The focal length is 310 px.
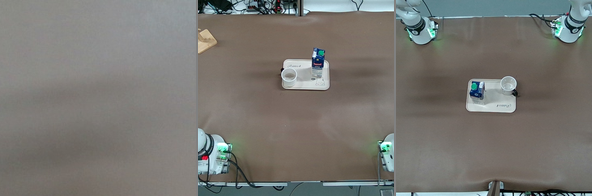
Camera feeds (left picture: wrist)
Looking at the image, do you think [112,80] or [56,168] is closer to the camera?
[112,80]

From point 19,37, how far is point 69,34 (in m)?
0.083

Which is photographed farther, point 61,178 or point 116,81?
point 61,178

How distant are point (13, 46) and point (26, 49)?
23 mm

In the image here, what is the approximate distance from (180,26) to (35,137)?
0.308 metres

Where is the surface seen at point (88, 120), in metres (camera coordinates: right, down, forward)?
(-0.017, 0.039, 0.545)

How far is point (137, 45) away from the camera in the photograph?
1.691 ft

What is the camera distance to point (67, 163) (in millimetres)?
562

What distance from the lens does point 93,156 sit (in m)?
0.554

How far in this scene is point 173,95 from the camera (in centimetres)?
52.3

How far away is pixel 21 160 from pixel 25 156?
12 millimetres

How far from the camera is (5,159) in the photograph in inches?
22.55

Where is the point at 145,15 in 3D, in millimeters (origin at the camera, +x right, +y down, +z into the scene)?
(75, -128, 507)

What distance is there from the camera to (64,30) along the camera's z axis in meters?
0.524

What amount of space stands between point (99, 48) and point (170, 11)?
0.405 feet

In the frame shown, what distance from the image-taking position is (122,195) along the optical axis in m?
0.562

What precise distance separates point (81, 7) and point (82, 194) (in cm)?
32.7

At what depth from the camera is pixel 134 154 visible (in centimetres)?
54.6

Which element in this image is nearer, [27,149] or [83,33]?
[83,33]

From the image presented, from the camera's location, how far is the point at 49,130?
555 millimetres

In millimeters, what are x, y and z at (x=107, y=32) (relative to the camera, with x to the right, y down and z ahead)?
(16, -104, 517)
